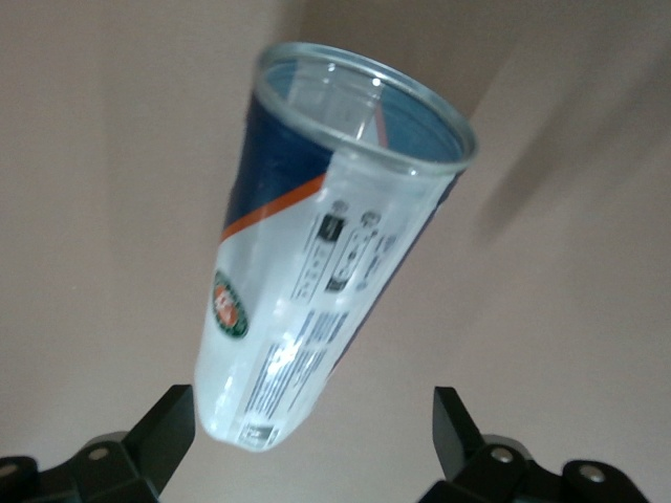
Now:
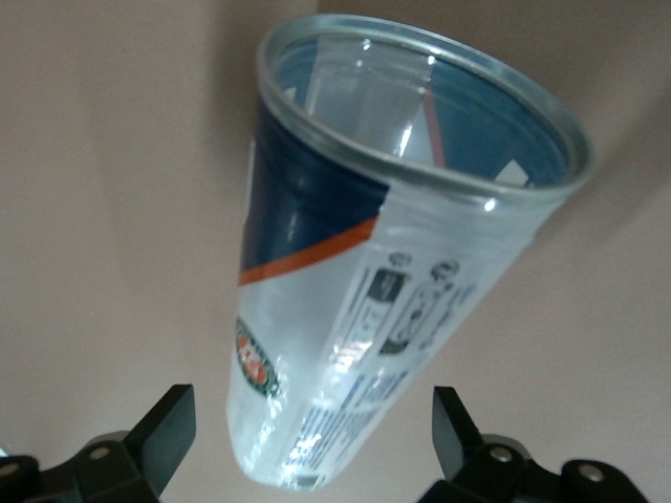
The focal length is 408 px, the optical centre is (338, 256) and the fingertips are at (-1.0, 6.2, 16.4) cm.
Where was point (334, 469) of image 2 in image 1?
[288, 421]
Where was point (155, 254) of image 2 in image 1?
[144, 230]
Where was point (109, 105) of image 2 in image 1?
[124, 96]
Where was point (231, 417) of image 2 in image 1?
[199, 374]
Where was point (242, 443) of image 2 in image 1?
[208, 398]
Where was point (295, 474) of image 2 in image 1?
[251, 423]
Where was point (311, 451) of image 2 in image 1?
[267, 395]
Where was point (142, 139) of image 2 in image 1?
[147, 127]
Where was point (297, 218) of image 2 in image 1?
[271, 176]
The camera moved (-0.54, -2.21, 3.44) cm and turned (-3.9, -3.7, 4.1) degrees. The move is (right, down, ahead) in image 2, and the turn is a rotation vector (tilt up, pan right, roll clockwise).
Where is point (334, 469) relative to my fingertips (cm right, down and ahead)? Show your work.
Match in image 1: (288, 421)
Lens distortion: small
Without the rotation = (288, 421) rotated by (3.9, 3.7, -4.1) degrees = (326, 391)
Disparity in y = 391 - 469 = -78 px
Pixels from centre = 391 - 256 = 135 px
Depth = (focal length · move down - pixels from centre · move ahead) / disparity = (408 · (-2.21) - 135 · 3.44) / (-78) = (-901.68 - 464.4) / (-78) = -1366.08 / (-78) = 17.5 cm
Right of the camera = (x - centre x) · depth / focal length = (334 - 338) · 17.5 / 408 = -0.2 cm
Down from the camera = (y - centre y) · depth / focal length = (469 - 256) · 17.5 / 408 = 9.1 cm
From the fingertips = (right, down, depth) - fingertips = (-0.2, 9.1, 17.5) - (-1.0, 6.2, 16.4) = (0.8, 2.9, 1.1) cm
Between the fingers? no
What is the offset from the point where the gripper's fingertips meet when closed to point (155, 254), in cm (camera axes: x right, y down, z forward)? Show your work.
Match in image 1: (144, 230)
Lens distortion: small
Without the rotation = (144, 230) rotated by (3.9, 3.7, -4.1) degrees = (172, 216)
Disparity in y = 216 - 254 = -38 px
Pixels from centre = 216 - 256 = -40 px
Depth = (focal length · move down - pixels from centre · move ahead) / disparity = (408 · (-2.21) - (-40) · 3.44) / (-38) = (-901.68 - (-137.6)) / (-38) = -764.08 / (-38) = 20.1 cm
Right of the camera = (x - centre x) · depth / focal length = (155 - 338) · 20.1 / 408 = -9.0 cm
Down from the camera = (y - centre y) · depth / focal length = (254 - 256) · 20.1 / 408 = -0.1 cm
From the fingertips = (right, down, depth) - fingertips = (-9.0, -0.1, 20.1) - (-1.0, 6.2, 16.4) = (-8.0, -6.3, 3.7) cm
Between the fingers? no
